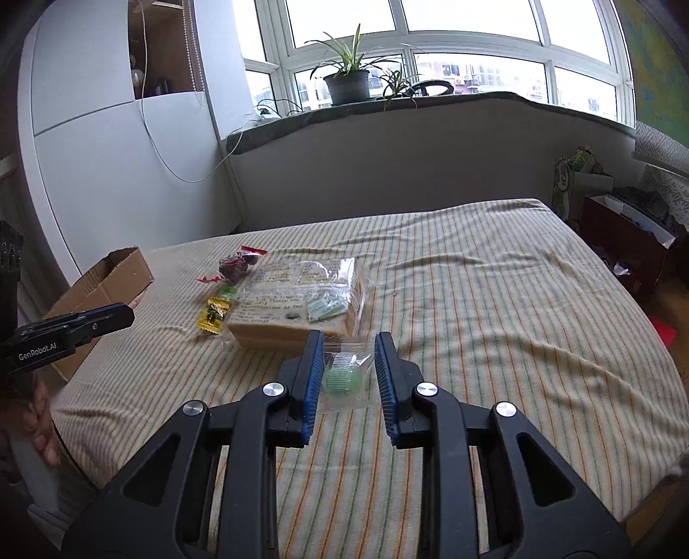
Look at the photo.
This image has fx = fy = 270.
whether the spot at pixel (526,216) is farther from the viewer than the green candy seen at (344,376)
yes
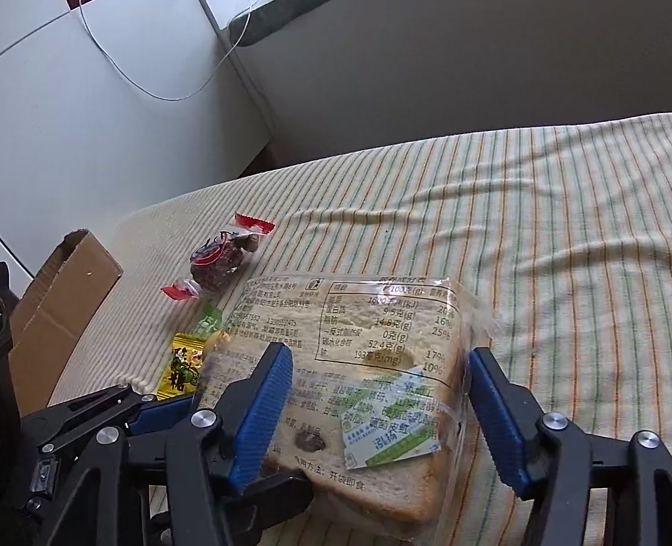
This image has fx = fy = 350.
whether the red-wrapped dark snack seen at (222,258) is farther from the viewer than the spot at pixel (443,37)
no
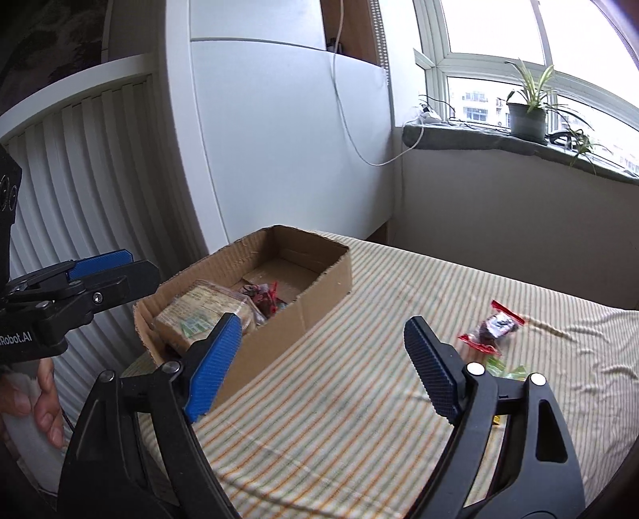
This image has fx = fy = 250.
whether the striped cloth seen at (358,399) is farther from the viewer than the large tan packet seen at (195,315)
no
